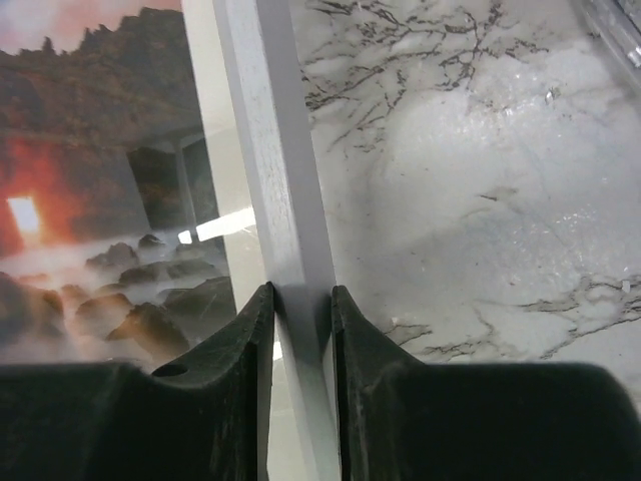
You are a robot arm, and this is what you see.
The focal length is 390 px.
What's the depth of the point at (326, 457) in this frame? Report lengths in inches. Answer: 5.9 in
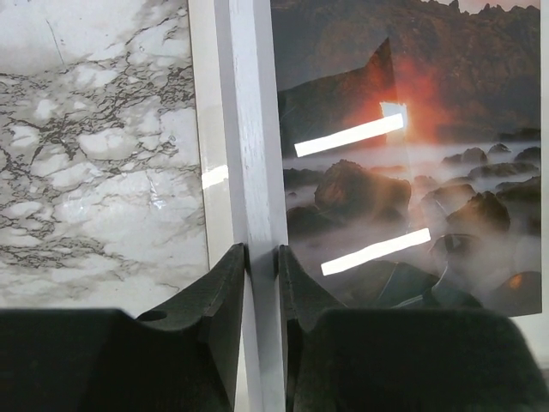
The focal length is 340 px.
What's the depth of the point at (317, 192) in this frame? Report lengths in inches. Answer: 10.2 in
